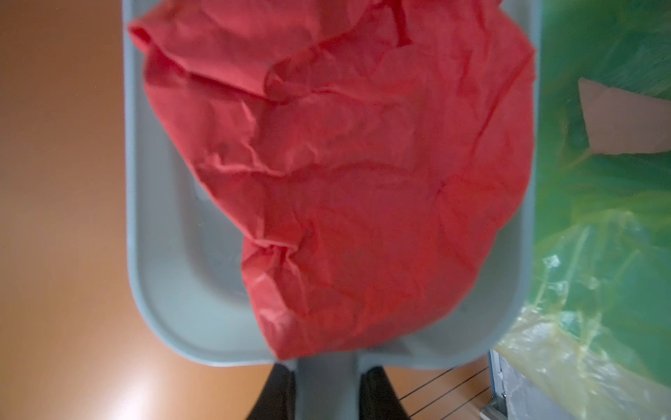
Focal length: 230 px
- Please tell me the depth of the spot at (x=437, y=22) as seen from the camera.
[A] 2.8 in
[B] 1.6 in
[C] 4.9 in
- [A] 2.8 in
- Please tell me the depth of the spot at (x=240, y=172) as seen from the camera.
[A] 2.8 in
[B] 1.4 in
- [A] 2.8 in
- Please tell me the depth of the spot at (x=275, y=182) as seen from the camera.
[A] 17.0 in
[B] 2.9 in
[C] 5.2 in
[D] 9.4 in
- [B] 2.9 in
- Please tell me the depth of the spot at (x=189, y=158) as seen from the camera.
[A] 5.6 in
[B] 1.2 in
[C] 2.6 in
- [C] 2.6 in
- Please tell me the depth of the spot at (x=424, y=202) as seen from the camera.
[A] 1.9 in
[B] 3.1 in
- [B] 3.1 in
- Please tell me the depth of the spot at (x=195, y=149) as seen from the camera.
[A] 1.4 in
[B] 0.4 in
[C] 2.6 in
[D] 0.8 in
- [C] 2.6 in
- How far does the camera sit from the spot at (x=499, y=100)?
[A] 1.4 in
[B] 2.8 in
- [B] 2.8 in
